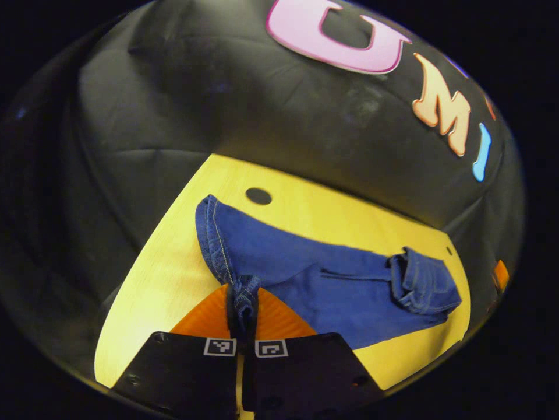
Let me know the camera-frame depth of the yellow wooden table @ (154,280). about 17.0 centimeters
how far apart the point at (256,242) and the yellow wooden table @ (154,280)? about 15.3 centimeters
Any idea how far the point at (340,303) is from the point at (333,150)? about 36.3 centimeters
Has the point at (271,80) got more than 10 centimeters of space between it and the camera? yep
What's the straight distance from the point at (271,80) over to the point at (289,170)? about 25.5 centimeters
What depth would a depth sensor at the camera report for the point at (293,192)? about 43.7 centimeters
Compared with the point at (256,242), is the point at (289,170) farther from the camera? yep
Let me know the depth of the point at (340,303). about 22.1 centimeters
